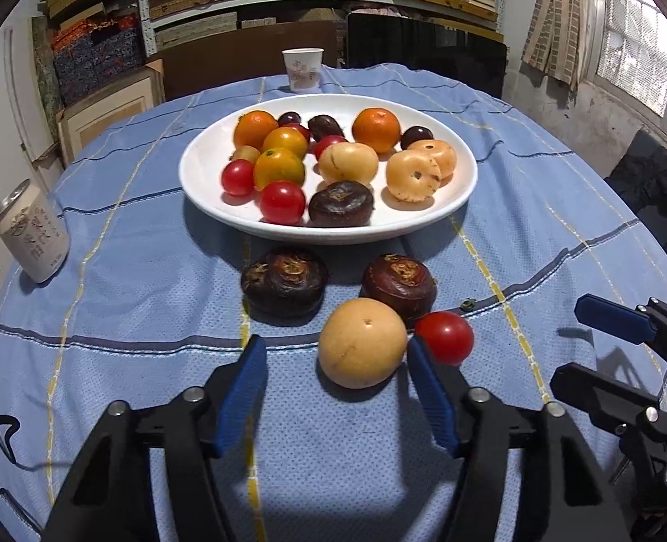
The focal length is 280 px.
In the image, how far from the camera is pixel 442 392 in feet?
0.25

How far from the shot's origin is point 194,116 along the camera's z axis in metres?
0.38

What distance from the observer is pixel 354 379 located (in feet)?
0.36

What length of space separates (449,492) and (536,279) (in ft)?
0.50

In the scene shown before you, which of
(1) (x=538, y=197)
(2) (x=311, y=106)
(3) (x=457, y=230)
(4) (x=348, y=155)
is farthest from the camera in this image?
(2) (x=311, y=106)

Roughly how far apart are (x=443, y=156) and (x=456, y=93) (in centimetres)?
42.0

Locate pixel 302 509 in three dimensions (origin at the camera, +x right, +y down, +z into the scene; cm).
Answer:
(-1.4, 10.3, 8.7)

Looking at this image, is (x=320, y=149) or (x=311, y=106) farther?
(x=311, y=106)

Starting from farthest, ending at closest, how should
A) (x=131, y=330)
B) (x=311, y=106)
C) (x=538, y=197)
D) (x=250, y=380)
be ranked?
(x=311, y=106), (x=538, y=197), (x=131, y=330), (x=250, y=380)

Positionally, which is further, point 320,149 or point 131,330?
point 320,149

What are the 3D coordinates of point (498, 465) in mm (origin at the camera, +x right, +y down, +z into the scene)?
(39, 46, 45)

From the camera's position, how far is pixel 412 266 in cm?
14.7

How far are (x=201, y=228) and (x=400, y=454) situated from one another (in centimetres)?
19.9

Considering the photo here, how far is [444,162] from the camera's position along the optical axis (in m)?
0.20

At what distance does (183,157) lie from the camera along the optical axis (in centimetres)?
19.5

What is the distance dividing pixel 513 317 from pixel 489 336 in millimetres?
25

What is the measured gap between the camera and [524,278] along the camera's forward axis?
16.3cm

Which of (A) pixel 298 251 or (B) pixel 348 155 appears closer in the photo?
(A) pixel 298 251

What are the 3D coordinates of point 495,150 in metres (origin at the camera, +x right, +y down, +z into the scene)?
(0.191, -0.142, 0.266)

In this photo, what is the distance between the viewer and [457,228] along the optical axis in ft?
0.65

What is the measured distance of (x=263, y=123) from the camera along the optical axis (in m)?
0.21

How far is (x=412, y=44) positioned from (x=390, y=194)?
9.234ft

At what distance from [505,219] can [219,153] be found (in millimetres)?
266
